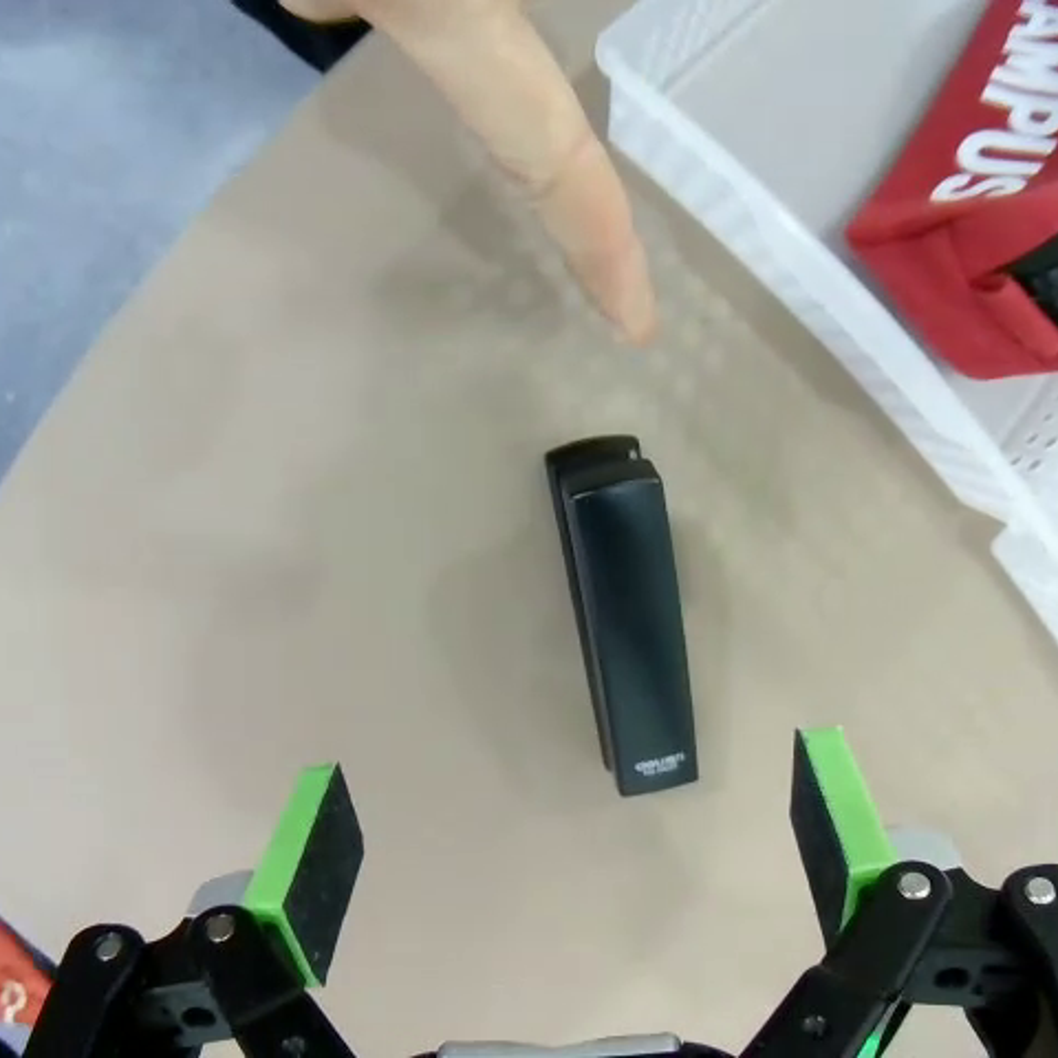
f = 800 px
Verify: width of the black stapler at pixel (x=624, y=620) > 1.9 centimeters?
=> yes
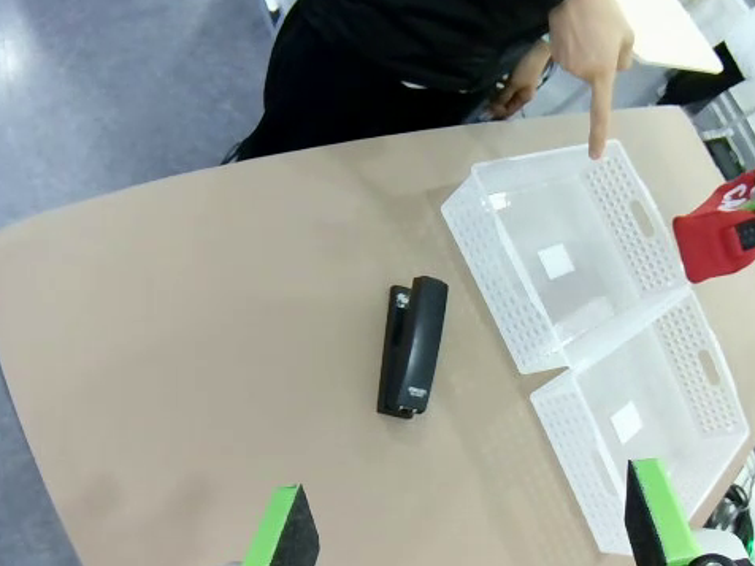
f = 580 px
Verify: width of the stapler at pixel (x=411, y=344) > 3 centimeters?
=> yes
